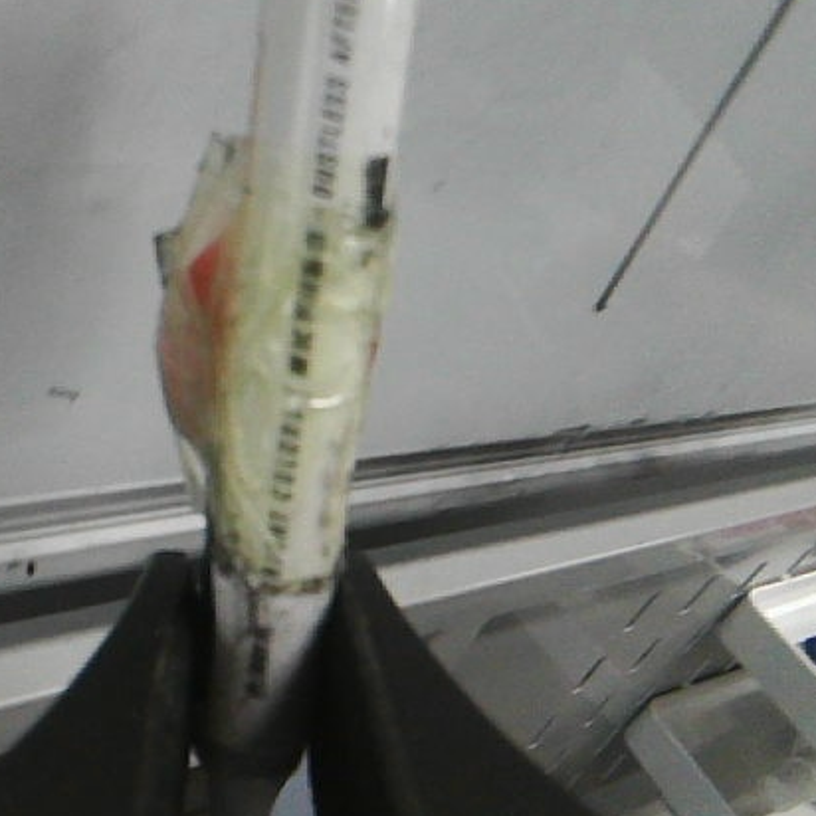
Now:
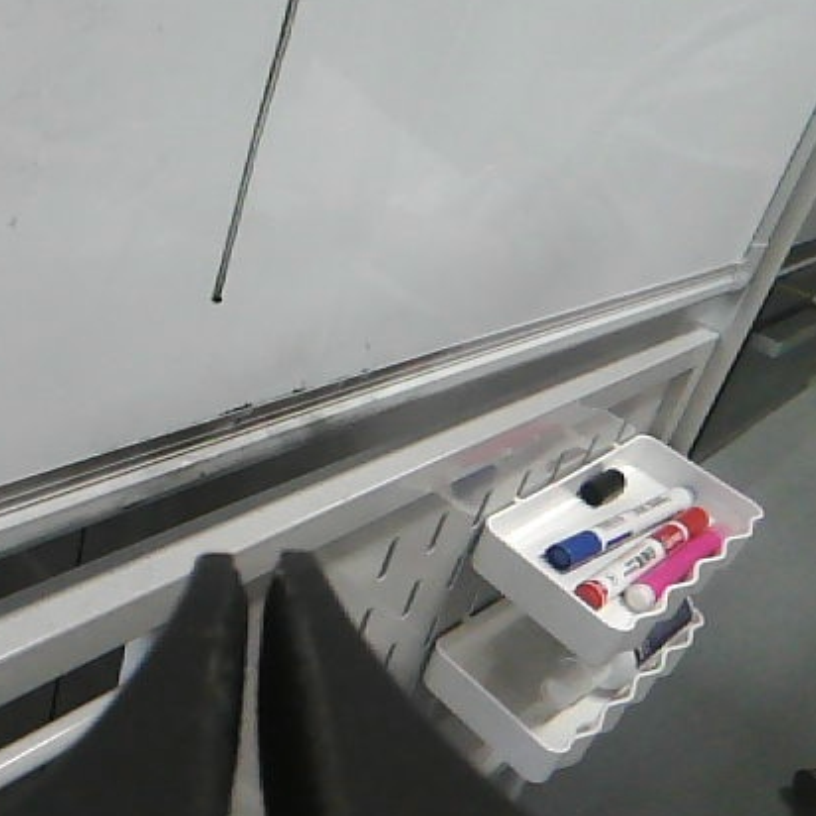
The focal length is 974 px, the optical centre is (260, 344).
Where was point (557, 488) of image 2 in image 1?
out of view
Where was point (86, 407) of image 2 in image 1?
[433, 398]
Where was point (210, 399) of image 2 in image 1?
[551, 414]
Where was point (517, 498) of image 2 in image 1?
[787, 575]
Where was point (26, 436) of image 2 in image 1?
[368, 418]
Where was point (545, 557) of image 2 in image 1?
[805, 646]
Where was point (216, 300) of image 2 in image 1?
[598, 309]
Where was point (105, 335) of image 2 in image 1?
[479, 326]
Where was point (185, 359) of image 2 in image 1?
[543, 367]
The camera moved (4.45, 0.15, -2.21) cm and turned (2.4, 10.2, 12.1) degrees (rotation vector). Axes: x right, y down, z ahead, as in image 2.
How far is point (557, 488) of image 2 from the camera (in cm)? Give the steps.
Same point in image 1: out of view, so can't triangulate
Depth ~ 55.2 cm
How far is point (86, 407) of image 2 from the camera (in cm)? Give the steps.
Same point in image 1: (433, 398)
Lens distortion: small
Corrected for the turn = (433, 398) rotated by (-2.4, -10.2, -12.1) degrees = (271, 419)
Parallax in x = 271 - 86 = 185 px
Pixels from centre = 271 - 260 = 11 px
Depth = (focal length * move right - pixels from centre * move ahead) / parallax = (974 * 4.45 - 11 * (-2.21)) / 185 = (4334.3 - (-24.31)) / 185 = 4358.61 / 185 = 23.6 cm
